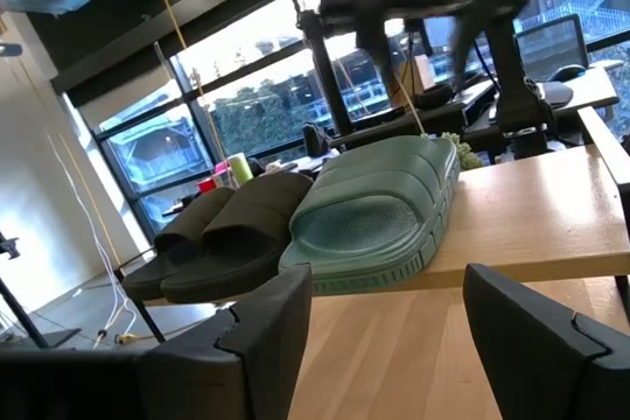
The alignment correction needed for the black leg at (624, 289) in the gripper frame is 24.8 cm right and 13.7 cm down.
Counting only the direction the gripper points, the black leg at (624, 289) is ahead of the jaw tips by 22.0 cm.
